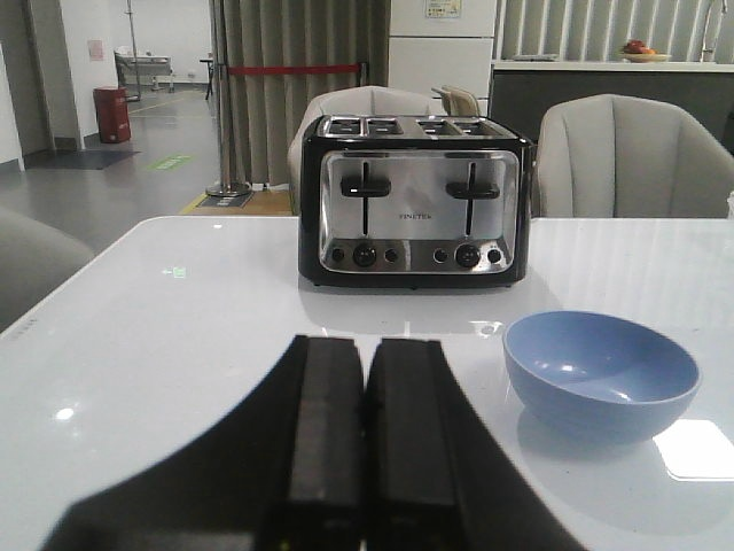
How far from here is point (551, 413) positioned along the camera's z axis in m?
0.389

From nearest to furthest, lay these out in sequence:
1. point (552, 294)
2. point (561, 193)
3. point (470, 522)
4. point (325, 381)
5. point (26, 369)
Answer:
point (470, 522)
point (325, 381)
point (26, 369)
point (552, 294)
point (561, 193)

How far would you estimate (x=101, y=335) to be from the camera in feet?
1.790

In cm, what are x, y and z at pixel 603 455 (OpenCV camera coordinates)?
(16.4, 14.2, 39.4)

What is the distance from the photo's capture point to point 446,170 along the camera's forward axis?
60.4 cm

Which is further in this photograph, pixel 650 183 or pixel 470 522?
pixel 650 183

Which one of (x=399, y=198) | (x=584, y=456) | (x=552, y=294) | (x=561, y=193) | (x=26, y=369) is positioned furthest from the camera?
(x=561, y=193)

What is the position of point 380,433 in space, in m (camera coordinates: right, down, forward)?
(0.002, 0.028, 0.085)

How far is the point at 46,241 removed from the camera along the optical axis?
0.715 meters

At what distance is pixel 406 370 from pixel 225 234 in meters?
0.776

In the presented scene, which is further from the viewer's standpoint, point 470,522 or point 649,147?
point 649,147

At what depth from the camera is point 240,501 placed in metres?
0.065

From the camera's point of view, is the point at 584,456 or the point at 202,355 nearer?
the point at 584,456

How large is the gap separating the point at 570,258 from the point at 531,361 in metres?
0.346

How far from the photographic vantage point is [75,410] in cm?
43.3

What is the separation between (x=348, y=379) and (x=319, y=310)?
510 mm

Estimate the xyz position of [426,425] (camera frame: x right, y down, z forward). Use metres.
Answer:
(0.009, 0.027, 0.086)

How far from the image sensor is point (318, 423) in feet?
0.284

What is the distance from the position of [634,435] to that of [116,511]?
1.244 ft

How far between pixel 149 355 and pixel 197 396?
8.9 centimetres

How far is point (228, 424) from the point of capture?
8.1 centimetres

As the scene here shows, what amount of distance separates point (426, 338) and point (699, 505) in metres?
0.260

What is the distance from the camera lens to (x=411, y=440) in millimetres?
83
